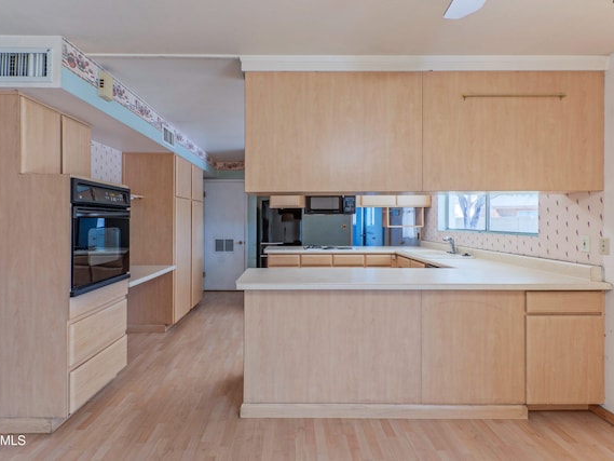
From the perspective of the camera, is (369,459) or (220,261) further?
(220,261)

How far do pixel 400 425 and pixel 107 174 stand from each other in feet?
11.6

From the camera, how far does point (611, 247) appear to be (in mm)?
2449

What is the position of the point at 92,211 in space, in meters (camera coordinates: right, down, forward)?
(-1.36, -0.12, 2.42)

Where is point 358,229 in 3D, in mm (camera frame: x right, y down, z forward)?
(1057, -22, 7988)

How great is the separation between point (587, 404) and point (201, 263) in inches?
179

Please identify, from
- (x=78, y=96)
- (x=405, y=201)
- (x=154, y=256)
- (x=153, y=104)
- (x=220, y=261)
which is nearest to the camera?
(x=78, y=96)

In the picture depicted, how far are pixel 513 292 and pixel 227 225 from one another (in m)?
5.08

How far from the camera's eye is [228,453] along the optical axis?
2.00 metres

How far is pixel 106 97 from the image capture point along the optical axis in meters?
2.63

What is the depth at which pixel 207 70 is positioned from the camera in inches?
108

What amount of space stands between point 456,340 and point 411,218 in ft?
11.2

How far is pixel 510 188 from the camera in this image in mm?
2598

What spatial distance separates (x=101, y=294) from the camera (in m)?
2.53

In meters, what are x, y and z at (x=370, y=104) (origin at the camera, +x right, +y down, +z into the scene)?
(0.42, -0.83, 2.55)

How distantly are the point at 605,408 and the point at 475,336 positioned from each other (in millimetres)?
928

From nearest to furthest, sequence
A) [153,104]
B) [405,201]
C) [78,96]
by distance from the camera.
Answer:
[78,96], [153,104], [405,201]

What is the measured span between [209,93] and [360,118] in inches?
55.6

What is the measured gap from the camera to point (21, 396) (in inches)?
86.0

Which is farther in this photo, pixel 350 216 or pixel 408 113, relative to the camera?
pixel 350 216

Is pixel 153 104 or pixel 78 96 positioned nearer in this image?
pixel 78 96

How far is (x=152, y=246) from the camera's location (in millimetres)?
4282

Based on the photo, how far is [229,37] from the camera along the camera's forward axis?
87.8 inches
